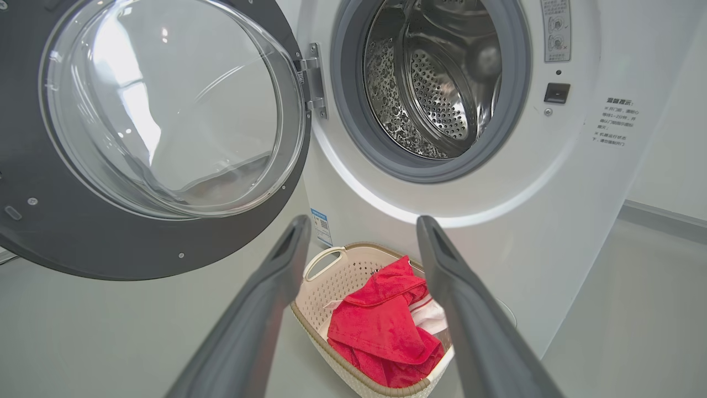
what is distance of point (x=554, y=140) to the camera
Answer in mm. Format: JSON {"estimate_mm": 308}
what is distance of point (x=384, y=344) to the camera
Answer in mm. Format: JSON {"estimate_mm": 432}
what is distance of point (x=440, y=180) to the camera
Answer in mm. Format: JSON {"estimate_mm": 443}
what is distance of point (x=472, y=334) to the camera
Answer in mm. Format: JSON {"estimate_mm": 61}
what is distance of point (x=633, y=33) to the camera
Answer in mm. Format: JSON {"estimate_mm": 219}
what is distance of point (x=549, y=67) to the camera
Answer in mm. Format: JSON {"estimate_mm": 282}
